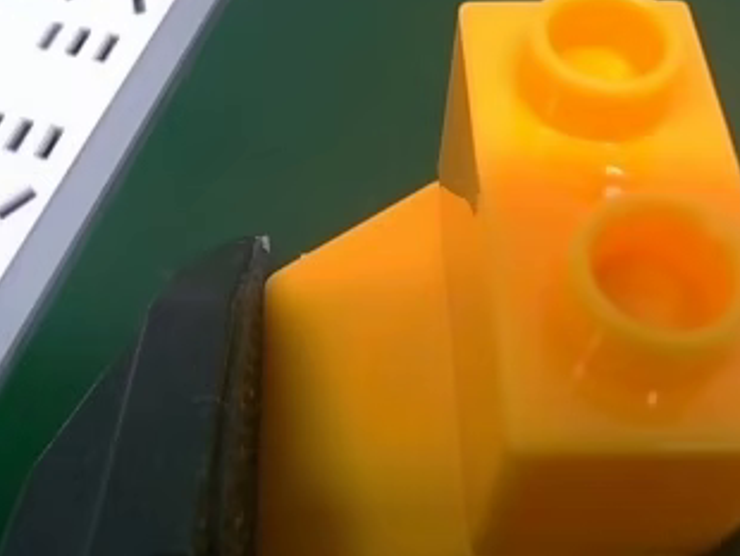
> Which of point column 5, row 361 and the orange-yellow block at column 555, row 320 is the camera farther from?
point column 5, row 361
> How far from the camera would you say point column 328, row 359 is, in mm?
88 millimetres
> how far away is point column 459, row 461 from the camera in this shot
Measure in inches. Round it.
3 inches
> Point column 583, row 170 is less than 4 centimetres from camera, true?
nope
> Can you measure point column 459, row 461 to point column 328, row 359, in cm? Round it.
2 centimetres
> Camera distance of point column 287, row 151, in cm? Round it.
12 centimetres
